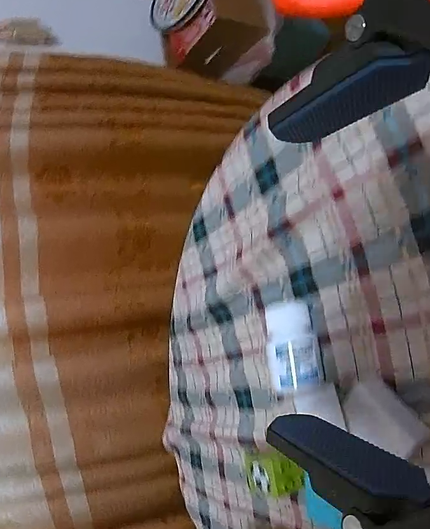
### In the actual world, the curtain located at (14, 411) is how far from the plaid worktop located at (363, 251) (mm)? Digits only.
531

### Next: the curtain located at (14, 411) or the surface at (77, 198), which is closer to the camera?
curtain located at (14, 411)

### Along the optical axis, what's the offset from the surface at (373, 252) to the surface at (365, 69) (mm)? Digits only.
-135

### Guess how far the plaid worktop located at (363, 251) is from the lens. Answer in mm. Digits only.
213

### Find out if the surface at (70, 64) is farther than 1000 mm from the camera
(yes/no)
no

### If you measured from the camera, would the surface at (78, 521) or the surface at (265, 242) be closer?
surface at (265, 242)

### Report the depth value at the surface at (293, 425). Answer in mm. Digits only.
104

